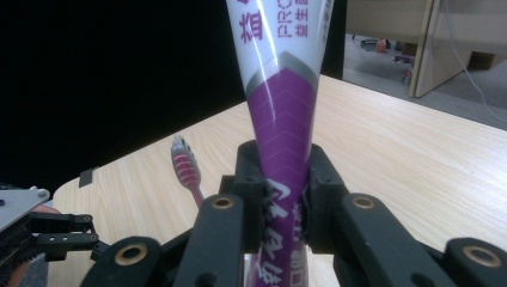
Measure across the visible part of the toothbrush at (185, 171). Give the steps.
Actual size: about 1.2 cm
Opposite edges: (177, 174), (197, 167)
Size in pixels = sqrt((197 - 177)^2 + (174 - 167)^2) = 21 px
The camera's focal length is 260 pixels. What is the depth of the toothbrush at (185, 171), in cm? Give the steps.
Depth = focal length * actual size / size in pixels = 260 * 1.2 / 21 = 14.9 cm
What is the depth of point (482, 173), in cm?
31.4
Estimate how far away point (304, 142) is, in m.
0.079
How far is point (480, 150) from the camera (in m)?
0.346
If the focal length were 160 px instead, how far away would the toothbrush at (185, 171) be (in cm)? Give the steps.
Depth = focal length * actual size / size in pixels = 160 * 1.2 / 21 = 9.1 cm
